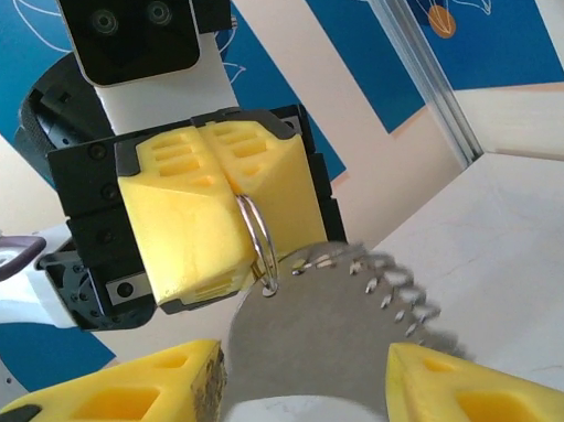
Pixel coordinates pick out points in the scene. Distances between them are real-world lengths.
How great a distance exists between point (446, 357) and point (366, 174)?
770mm

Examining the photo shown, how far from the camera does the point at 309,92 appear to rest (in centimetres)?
77.1

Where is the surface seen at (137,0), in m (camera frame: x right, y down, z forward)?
(-0.048, -0.071, 0.146)

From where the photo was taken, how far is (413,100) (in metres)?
0.828

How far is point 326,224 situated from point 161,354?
0.323ft

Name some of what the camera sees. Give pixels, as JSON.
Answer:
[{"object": "thin wire ring", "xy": [261, 240]}]

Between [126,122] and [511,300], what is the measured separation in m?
0.501

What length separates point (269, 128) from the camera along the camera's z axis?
0.431 feet

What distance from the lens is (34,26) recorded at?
25.43 inches

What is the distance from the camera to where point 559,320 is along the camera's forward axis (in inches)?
17.74

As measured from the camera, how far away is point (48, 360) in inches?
29.34

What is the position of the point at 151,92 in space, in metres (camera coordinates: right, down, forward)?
(-0.048, -0.045, 0.163)

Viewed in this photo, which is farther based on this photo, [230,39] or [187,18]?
[230,39]

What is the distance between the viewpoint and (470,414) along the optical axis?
0.070 meters

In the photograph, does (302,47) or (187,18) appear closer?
(187,18)

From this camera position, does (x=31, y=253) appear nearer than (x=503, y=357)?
Yes

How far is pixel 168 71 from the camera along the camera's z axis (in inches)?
6.30

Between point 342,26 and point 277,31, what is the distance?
0.395 feet
